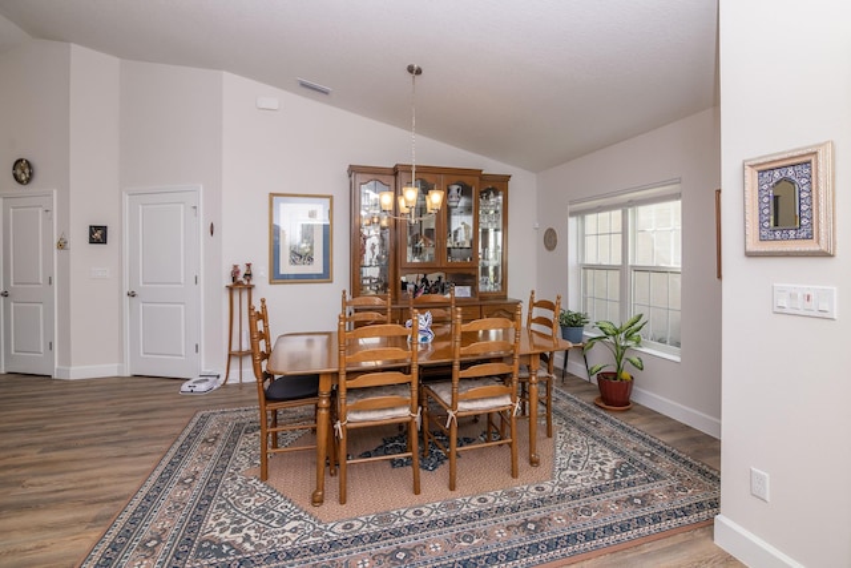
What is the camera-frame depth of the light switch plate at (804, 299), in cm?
160.5
